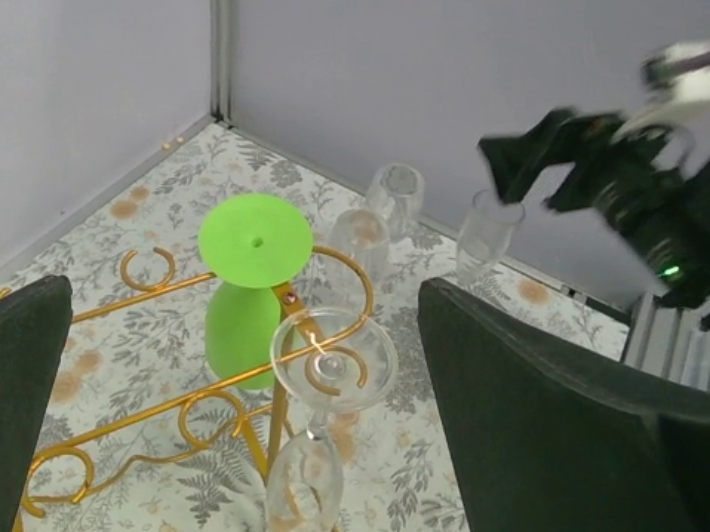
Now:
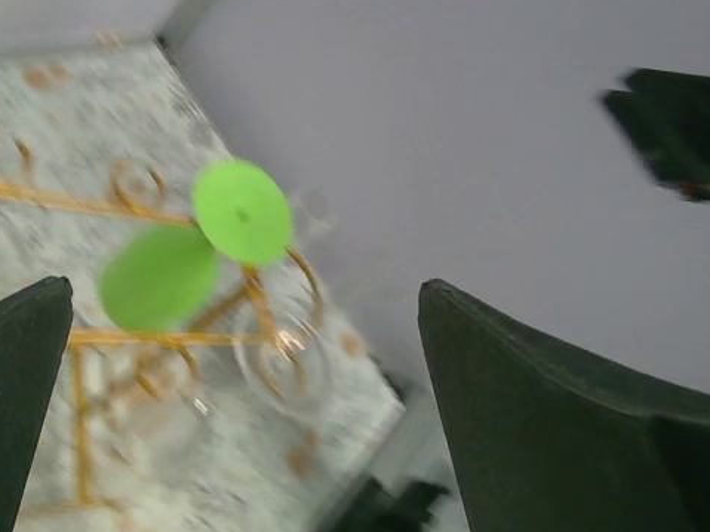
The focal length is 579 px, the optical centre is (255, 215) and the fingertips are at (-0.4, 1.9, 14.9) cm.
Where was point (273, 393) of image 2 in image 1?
[334, 394]
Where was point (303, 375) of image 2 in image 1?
[364, 364]
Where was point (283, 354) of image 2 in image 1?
[336, 353]
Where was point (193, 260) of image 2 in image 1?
[249, 299]
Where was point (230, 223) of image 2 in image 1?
[245, 255]
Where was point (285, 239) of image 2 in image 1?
[309, 242]
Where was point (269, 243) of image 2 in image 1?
[291, 255]
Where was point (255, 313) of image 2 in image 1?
[296, 326]
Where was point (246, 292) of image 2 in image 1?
[285, 310]
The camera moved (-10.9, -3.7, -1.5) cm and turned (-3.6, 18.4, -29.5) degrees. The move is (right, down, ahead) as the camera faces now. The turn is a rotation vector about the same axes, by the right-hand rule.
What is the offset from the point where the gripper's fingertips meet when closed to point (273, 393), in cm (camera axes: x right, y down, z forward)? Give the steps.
In image 1: (334, 394)
Lens distortion: small
Without the rotation = (334, 394) rotated by (3.6, -18.4, 29.5) degrees = (63, 329)
Parallax in x = 63 - 273 = -210 px
Pixels from centre = 63 - 255 = -192 px
Depth = (focal length * move right - pixels from centre * move ahead) / parallax = (579 * (-10.9) - (-192) * (-1.5)) / (-210) = (-6311.1 - 288) / (-210) = -6599.1 / (-210) = 31.4 cm
Right of the camera = (x - centre x) * depth / focal length = (273 - 255) * 31.4 / 579 = 1.0 cm
Down from the camera = (y - centre y) * depth / focal length = (393 - 215) * 31.4 / 579 = 9.7 cm
Offset = (right, down, depth) - fingertips = (1.0, 9.7, 31.4) - (-0.4, 1.9, 14.9) = (1.4, 7.8, 16.5) cm
Would the fingertips close on that exact spot? no
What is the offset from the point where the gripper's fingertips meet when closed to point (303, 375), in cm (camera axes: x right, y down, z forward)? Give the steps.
In image 1: (364, 364)
Lens distortion: small
Without the rotation = (364, 364) rotated by (3.6, -18.4, 29.5) degrees = (106, 315)
Parallax in x = 106 - 303 = -197 px
Pixels from centre = 106 - 255 = -149 px
Depth = (focal length * move right - pixels from centre * move ahead) / parallax = (579 * (-10.9) - (-149) * (-1.5)) / (-197) = (-6311.1 - 223.5) / (-197) = -6534.6 / (-197) = 33.2 cm
Right of the camera = (x - centre x) * depth / focal length = (303 - 255) * 33.2 / 579 = 2.8 cm
Down from the camera = (y - centre y) * depth / focal length = (375 - 215) * 33.2 / 579 = 9.2 cm
Offset = (right, down, depth) - fingertips = (2.8, 9.2, 33.2) - (-0.4, 1.9, 14.9) = (3.2, 7.3, 18.3) cm
Would the fingertips close on that exact spot? no
